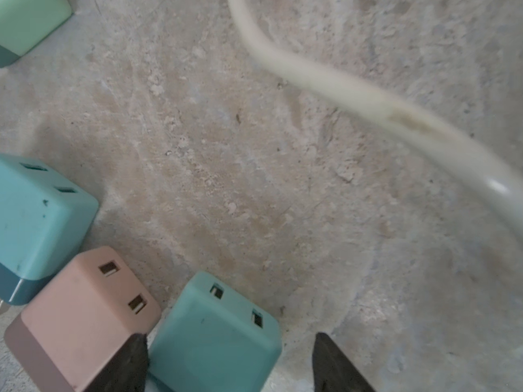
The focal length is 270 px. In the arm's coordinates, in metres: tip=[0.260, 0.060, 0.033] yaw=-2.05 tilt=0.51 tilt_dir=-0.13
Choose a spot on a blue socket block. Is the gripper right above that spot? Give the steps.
Blue socket block: pixel (214, 353)
Where the gripper would land: (221, 345)
Error right in the image ~ -0.003 m
Error up in the image ~ -0.004 m
Image right, in the arm's axes = (cos(yaw), sin(yaw)) = (cos(-2.05), sin(-2.05)) = (-0.461, -0.887)
Image up, in the arm's axes = (-sin(yaw), cos(yaw)) = (0.887, -0.461)
Move = error right * image right + error up * image up = -0.003 * (-0.461, -0.887) + (-0.004) * (0.887, -0.461) = (-0.002, 0.005) m
Target = tip + move = (0.260, 0.060) + (-0.002, 0.005) = (0.258, 0.065) m
Distance to move = sqrt((-0.002)**2 + 0.005**2) = 0.005 m
Lined up (within 0.02 m)? 0.005 < 0.02, so yes
